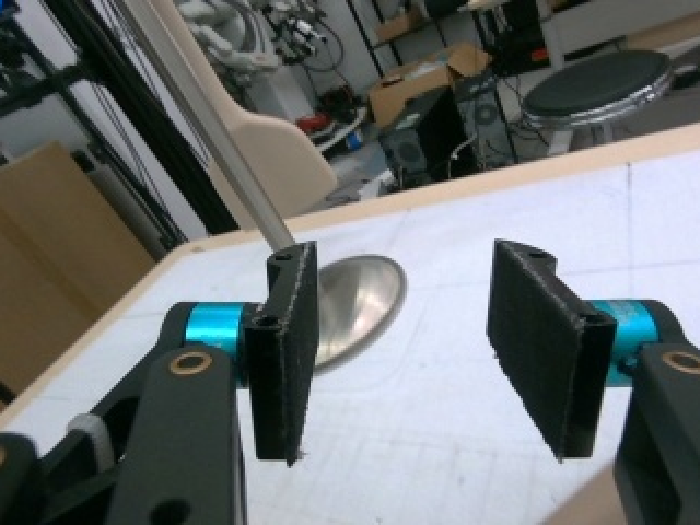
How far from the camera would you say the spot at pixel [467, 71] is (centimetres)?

265.5cm

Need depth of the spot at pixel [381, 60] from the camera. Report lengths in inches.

132.9in

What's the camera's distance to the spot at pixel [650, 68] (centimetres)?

100.9cm

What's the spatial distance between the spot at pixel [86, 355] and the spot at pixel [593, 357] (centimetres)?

61.6cm

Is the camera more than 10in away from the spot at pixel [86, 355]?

yes

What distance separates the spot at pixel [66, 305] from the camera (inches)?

74.8in

